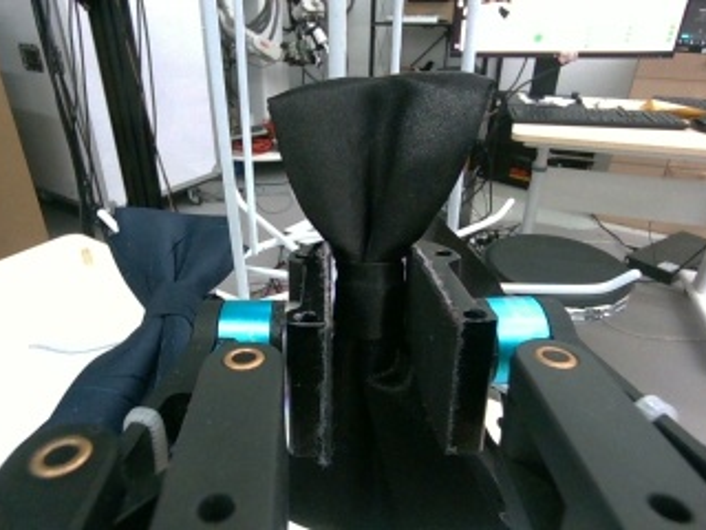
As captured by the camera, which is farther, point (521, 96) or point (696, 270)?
point (696, 270)

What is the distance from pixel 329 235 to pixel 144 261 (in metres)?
0.091

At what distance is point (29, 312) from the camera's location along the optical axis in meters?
0.511

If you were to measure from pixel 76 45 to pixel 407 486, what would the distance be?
1468mm

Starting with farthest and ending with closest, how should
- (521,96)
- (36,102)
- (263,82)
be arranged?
(263,82), (36,102), (521,96)

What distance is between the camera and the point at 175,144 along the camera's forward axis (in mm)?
2405

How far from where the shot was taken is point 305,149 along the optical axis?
0.093 meters

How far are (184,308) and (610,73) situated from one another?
2.506 meters

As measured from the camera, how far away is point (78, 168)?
126.0 cm

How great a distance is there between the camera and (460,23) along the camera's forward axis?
4.831 feet

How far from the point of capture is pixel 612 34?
139.9cm

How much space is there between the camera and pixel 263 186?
9.246 ft

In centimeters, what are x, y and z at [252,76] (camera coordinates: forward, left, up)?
(289.0, 61.7, 115.4)

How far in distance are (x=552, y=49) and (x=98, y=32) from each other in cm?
126.8

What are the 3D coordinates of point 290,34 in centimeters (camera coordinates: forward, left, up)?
(281.3, 37.6, 136.8)

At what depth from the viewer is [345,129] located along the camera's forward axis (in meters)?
0.090

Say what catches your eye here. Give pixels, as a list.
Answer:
- black bow tie [371,133]

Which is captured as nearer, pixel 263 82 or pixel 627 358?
pixel 627 358
